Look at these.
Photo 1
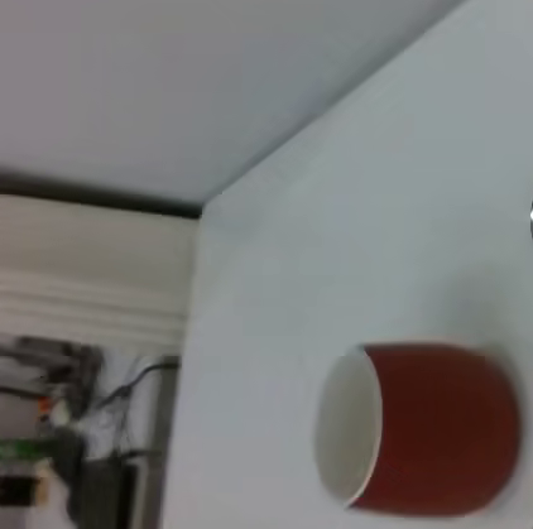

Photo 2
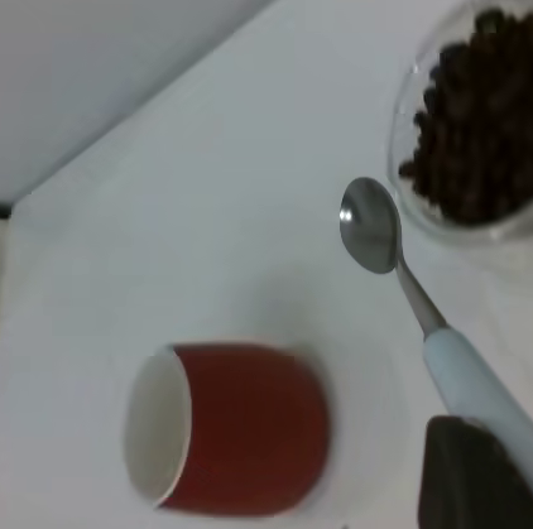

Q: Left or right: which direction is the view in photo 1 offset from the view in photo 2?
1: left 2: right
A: 1
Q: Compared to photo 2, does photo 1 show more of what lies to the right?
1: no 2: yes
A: 1
